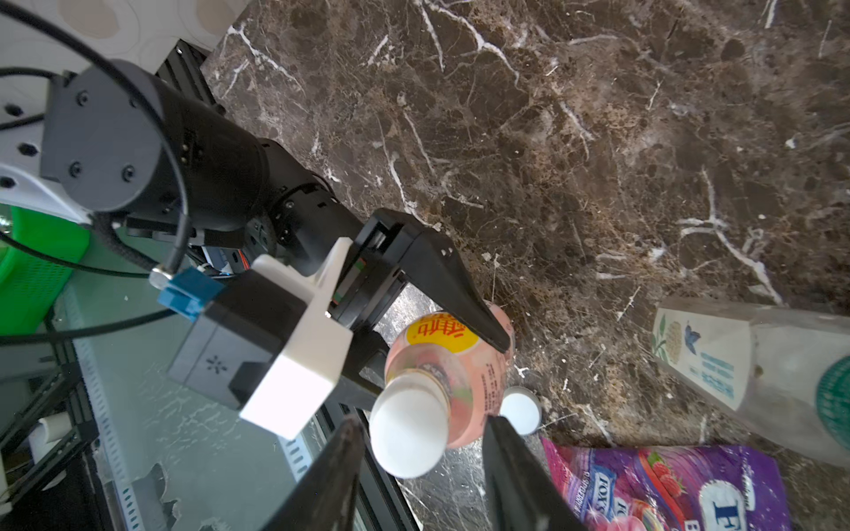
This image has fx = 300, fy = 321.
left/right shift for the pink bottle at (444, 373): 0.8 cm to the right
gripper lateral delta to the white cap at (408, 419): 0.6 cm to the left
forward distance from the jaw tips along the approach axis to the pink bottle at (444, 373): 3.8 cm
forward distance from the jaw tips along the approach axis to the white cap at (408, 419): 1.2 cm
